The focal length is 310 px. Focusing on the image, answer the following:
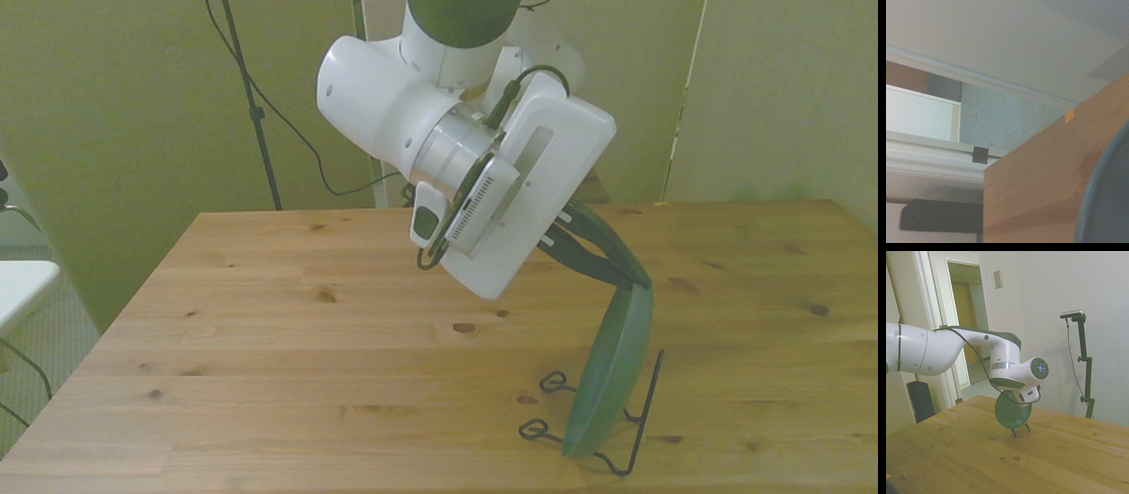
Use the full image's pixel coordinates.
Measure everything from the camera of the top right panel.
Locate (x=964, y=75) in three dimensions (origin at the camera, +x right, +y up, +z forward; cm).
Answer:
(-12.1, 13.0, 86.0)

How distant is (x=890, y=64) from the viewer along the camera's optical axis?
16.490ft

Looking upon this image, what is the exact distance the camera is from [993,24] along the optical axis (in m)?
0.706

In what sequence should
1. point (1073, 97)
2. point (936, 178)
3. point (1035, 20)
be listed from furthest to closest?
point (936, 178) > point (1073, 97) > point (1035, 20)

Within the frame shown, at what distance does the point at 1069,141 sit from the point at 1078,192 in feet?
0.267

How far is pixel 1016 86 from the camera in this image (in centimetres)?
94.5

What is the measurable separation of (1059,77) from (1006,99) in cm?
162.2

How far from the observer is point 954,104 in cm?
364.4

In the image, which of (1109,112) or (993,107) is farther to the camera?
(993,107)

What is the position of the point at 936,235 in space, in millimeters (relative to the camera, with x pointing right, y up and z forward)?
(-573, -919, 2478)

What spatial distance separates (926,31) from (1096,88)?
55.9 centimetres

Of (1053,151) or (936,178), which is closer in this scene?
(1053,151)

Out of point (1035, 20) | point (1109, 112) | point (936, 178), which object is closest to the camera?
point (1109, 112)

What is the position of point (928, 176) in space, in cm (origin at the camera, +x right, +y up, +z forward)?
(-46.0, -32.2, 179.4)

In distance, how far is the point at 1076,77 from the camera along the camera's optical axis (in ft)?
3.023

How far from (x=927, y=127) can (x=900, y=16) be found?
9.213ft

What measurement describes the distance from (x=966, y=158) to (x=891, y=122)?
1.596 metres

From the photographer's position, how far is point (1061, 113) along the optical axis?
5.965ft

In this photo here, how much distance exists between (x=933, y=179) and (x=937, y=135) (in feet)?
5.244

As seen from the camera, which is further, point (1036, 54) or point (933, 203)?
point (933, 203)

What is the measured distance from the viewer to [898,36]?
0.733m

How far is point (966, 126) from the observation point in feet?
10.897

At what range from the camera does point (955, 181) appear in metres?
1.921
